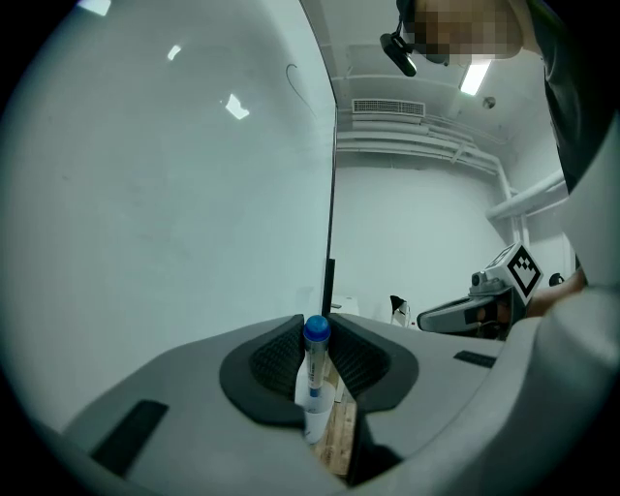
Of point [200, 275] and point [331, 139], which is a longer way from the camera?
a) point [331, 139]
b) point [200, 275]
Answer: a)
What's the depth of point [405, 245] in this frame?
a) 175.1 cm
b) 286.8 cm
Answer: a)
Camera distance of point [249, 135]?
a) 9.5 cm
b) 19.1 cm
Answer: a)
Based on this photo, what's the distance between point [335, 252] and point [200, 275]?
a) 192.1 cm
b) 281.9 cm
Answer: a)
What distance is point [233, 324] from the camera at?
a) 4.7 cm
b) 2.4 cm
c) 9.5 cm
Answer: c)
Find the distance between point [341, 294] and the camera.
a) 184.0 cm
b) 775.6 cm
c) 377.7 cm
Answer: a)
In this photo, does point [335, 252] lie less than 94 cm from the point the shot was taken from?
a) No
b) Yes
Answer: a)
